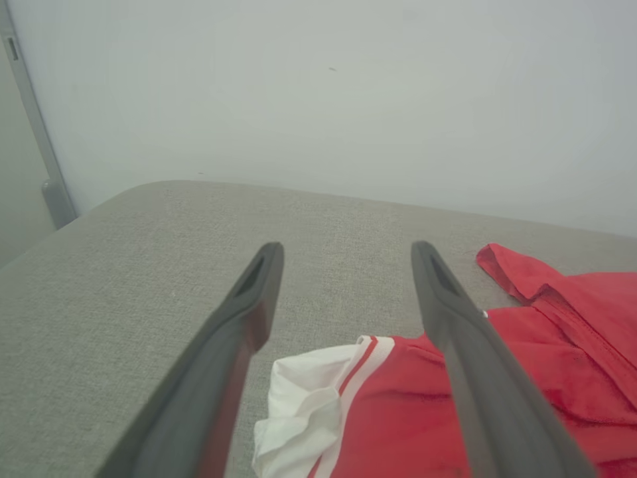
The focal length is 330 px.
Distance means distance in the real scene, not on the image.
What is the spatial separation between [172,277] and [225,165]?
1.373 ft

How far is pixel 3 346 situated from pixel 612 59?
821 millimetres

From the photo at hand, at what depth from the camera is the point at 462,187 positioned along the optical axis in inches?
24.00

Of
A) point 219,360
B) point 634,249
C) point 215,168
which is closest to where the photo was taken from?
point 219,360

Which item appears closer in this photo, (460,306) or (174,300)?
(460,306)

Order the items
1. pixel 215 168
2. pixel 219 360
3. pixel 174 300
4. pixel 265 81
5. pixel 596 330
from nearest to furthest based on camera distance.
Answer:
pixel 219 360, pixel 596 330, pixel 174 300, pixel 265 81, pixel 215 168

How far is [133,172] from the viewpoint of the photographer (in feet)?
2.438

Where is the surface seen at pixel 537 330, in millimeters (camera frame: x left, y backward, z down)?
(-162, -223, 69)

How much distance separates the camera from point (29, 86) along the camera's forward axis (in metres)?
0.667

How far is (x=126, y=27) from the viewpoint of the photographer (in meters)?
0.576

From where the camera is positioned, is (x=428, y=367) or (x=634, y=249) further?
(x=634, y=249)

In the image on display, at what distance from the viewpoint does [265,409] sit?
213 mm

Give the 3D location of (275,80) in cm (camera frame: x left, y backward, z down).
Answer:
(7.7, -57.5, -28.2)

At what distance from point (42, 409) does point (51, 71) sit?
70.0 centimetres

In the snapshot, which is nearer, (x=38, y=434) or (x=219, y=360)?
(x=219, y=360)

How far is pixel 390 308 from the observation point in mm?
284

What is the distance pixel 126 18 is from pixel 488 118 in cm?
65.4

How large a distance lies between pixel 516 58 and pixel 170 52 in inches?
23.37

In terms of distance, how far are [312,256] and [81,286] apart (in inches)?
8.30

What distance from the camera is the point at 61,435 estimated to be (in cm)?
20.7

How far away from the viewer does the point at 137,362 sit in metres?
0.245

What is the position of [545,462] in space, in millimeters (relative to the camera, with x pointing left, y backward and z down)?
(-35, -46, 35)

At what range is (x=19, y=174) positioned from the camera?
697 millimetres
